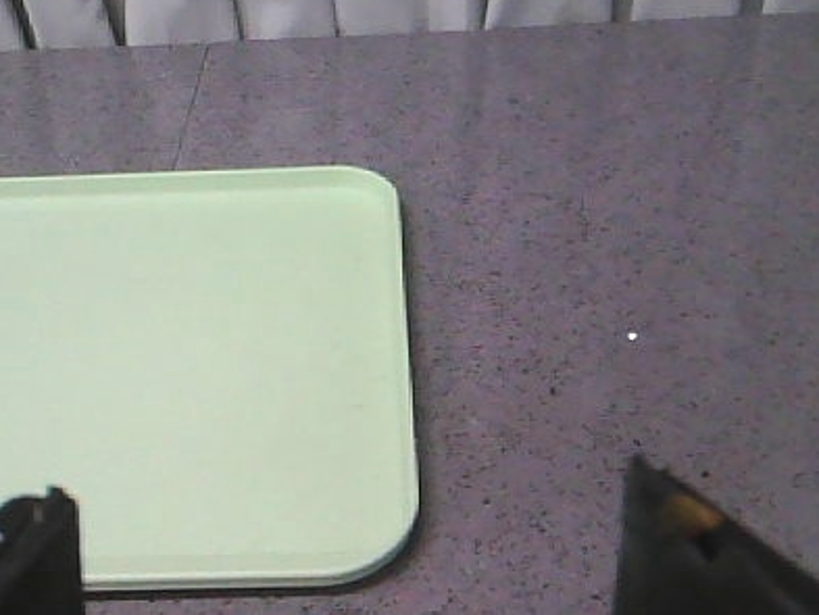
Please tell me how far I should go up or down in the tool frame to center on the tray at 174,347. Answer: down 11.6 cm
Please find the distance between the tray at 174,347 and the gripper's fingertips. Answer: roughly 34.4 cm
